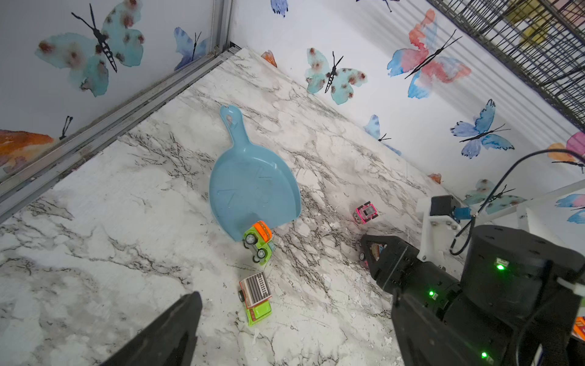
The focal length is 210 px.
Does the green mixer truck need to move down or up in the image so that it reaches the blue dustpan?

up

Which lateral direction in the image, right or left, should the green mixer truck be shifted to align with the gripper?

right

Advancing 560 mm: do the gripper fingertips pass the blue dustpan? Answer yes or no.

yes

State whether the fingertips appear to the right or left of the blue dustpan in the image.

right

